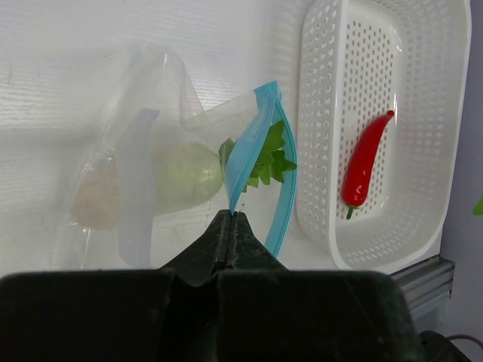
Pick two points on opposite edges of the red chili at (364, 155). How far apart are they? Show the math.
Actual span: about 13.9 cm
Endpoints: (348, 207), (378, 116)
Span in pixels = sqrt((378 - 348)^2 + (207 - 116)^2) = 96 px
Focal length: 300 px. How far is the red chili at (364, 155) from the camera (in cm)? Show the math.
Depth = focal length * actual span / span in pixels = 300 * 13.9 / 96 = 43.4 cm
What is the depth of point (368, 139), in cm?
40.7
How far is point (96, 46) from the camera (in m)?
0.24
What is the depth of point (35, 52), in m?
0.22
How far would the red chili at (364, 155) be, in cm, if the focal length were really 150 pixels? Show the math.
Depth = focal length * actual span / span in pixels = 150 * 13.9 / 96 = 21.7 cm
